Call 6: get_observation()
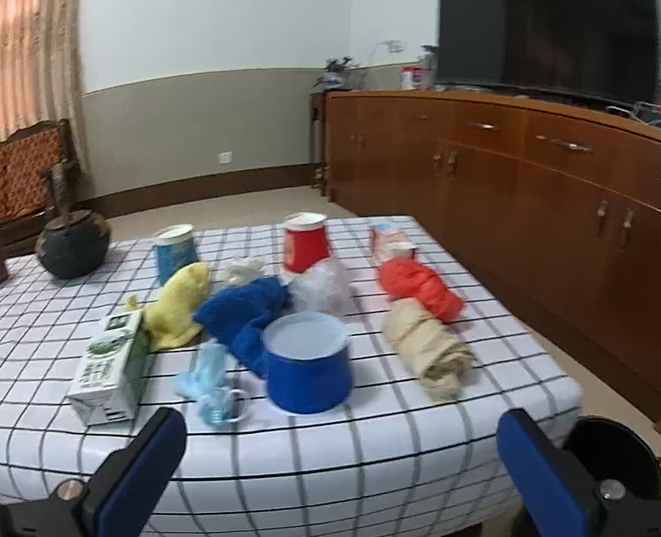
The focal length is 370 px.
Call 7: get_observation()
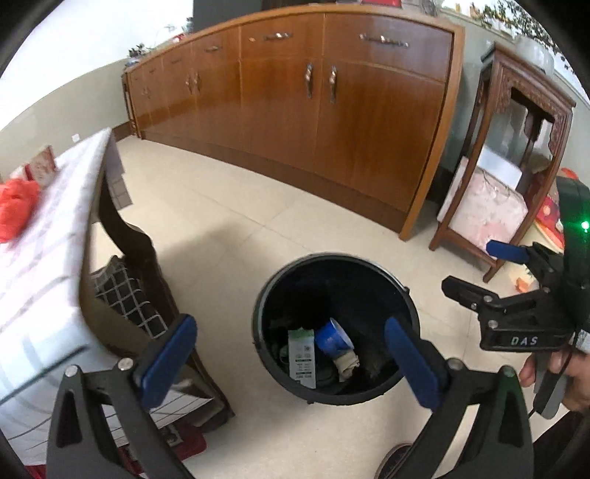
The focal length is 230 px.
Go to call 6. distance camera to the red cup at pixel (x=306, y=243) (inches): 18.1
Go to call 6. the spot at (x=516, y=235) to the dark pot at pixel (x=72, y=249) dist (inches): 49.5
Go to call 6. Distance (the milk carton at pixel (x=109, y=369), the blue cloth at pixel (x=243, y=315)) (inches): 5.6
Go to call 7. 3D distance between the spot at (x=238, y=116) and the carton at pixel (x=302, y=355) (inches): 38.2
